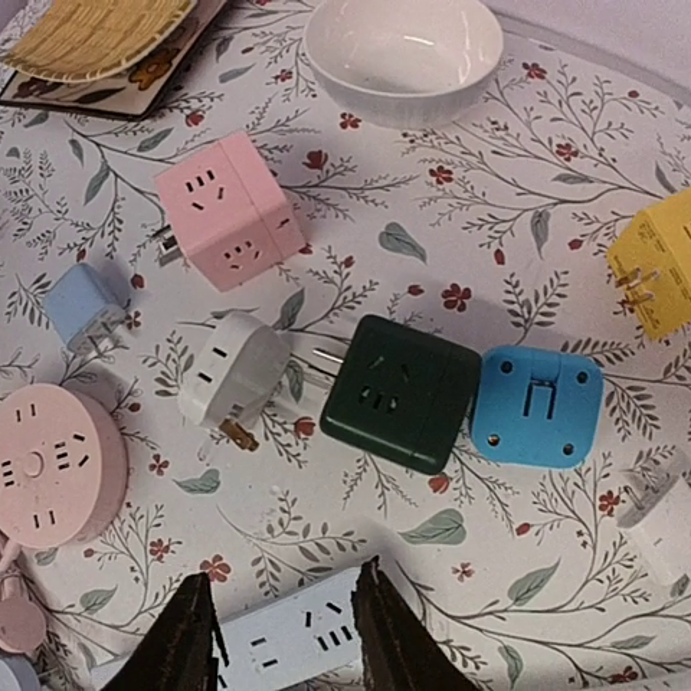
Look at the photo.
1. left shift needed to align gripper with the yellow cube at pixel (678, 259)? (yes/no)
no
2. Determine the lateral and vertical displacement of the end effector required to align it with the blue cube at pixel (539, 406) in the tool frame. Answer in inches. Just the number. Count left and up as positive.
-4.9, -1.2
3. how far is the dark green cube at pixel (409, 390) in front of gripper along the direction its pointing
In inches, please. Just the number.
4.2
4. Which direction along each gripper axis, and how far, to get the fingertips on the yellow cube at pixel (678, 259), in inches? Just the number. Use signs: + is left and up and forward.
-7.5, 1.9, 4.5
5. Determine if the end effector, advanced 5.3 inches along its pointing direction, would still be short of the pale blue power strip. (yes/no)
no
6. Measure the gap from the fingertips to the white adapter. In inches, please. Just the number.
5.1
